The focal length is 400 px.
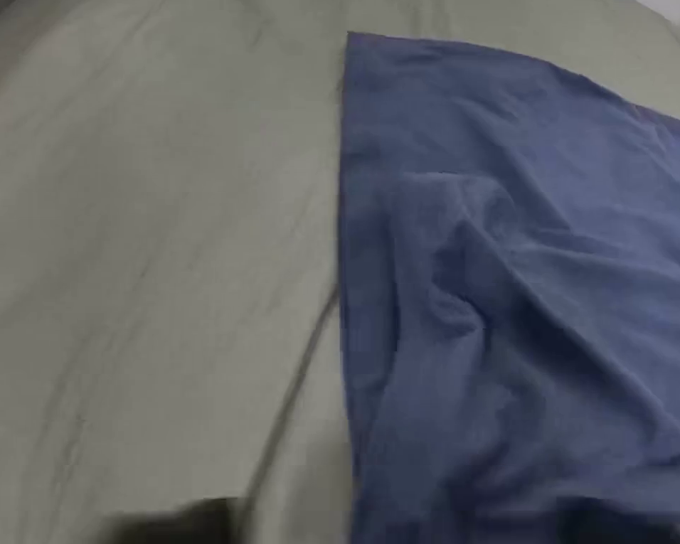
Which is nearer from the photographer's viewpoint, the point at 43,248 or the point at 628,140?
the point at 43,248

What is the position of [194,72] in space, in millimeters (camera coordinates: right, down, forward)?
(-99, -135, 245)

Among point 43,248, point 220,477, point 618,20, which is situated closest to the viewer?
point 220,477

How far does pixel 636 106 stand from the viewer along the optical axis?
0.981 ft

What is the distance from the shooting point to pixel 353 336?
15.4 centimetres

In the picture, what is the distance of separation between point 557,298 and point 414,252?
0.072 metres

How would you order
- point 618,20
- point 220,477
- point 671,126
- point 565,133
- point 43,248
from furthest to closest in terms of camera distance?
point 618,20, point 671,126, point 565,133, point 43,248, point 220,477

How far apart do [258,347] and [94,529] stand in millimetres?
94

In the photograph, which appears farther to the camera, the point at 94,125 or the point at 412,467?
the point at 94,125

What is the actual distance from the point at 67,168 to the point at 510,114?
0.895 feet

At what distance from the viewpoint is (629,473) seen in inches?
5.23

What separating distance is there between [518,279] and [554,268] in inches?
1.54

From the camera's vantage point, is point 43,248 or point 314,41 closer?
point 43,248

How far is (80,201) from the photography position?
183 mm

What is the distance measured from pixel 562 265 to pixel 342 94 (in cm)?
16.3

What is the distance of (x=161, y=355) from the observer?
145mm

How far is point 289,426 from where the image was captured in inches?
5.29

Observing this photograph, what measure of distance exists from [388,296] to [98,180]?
16.3 centimetres

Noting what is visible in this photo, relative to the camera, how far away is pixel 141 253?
16.8 centimetres

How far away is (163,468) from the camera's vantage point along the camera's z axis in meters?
0.123

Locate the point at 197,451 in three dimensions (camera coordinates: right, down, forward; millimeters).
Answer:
(-52, 61, 127)

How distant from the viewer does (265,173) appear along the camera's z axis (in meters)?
0.198

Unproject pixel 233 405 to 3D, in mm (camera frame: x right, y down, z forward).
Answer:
(-39, 47, 137)
